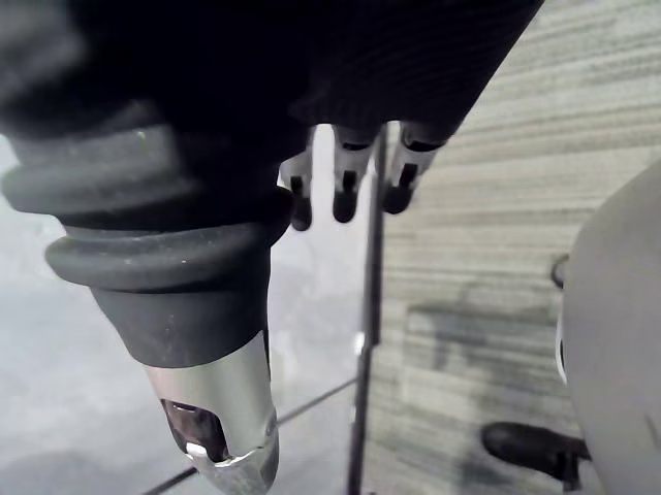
Prompt: Check whether the spot at (396, 279) lies at a greater depth than the spot at (217, 386). (yes/no)
Response: Yes.

Prompt: Is the spot at (288, 390) in front of the spot at (346, 415), as seen from the camera? (yes/no)
Response: Yes.

Prompt: How far back from the lens is the spot at (138, 102)? No need to be exact. Answer in a sentence.
Response: I'd estimate 4 centimetres.

Prompt: From this vantage point, how far off is the spot at (485, 182)? No need to be exact. Tell me briefly.
Response: 57 centimetres or so.

Prompt: What is the distance between the camera and the spot at (648, 88)? No need to be exact. Answer in a sentence.
Response: It's about 45 centimetres away.

